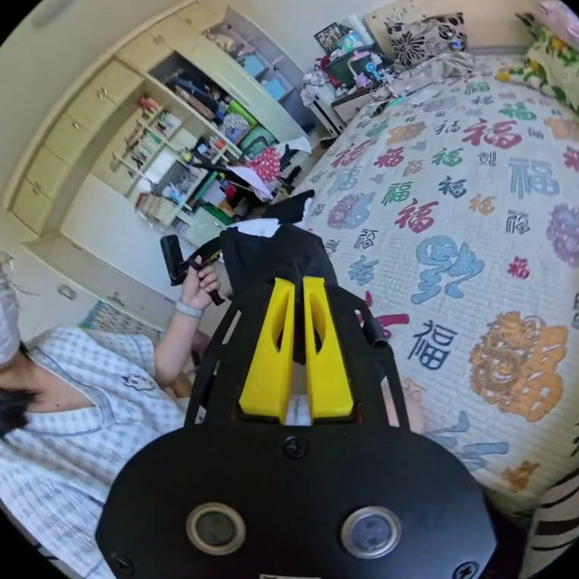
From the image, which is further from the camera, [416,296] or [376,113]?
[376,113]

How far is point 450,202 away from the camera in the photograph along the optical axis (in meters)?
0.40

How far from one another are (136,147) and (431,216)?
294.6cm

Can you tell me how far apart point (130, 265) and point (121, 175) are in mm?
1137

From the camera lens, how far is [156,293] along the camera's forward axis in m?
2.59

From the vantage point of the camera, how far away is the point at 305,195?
85.7cm

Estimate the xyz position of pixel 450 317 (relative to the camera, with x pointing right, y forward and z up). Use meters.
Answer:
(0.286, 0.316, -0.052)

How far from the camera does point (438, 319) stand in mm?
329

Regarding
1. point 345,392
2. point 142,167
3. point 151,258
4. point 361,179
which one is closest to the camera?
point 345,392

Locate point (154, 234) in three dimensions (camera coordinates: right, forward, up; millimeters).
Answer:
(-1716, 2342, 676)

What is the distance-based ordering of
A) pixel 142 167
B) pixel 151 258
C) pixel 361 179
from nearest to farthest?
pixel 361 179 < pixel 142 167 < pixel 151 258

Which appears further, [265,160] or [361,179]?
[265,160]

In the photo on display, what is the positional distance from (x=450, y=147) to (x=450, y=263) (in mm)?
437

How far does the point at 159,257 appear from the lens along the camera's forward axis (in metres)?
2.48

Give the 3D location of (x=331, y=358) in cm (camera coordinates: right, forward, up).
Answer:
(1.5, 7.3, -2.5)

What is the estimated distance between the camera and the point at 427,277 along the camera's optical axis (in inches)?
14.73

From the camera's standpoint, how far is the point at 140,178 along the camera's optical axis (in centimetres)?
199.3

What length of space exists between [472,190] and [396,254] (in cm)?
25.9

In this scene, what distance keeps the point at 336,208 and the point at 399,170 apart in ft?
0.83

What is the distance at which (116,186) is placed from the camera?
1898 millimetres

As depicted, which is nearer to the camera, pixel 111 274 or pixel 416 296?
pixel 416 296

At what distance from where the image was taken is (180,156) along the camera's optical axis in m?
2.07

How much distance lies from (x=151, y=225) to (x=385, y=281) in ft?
8.63
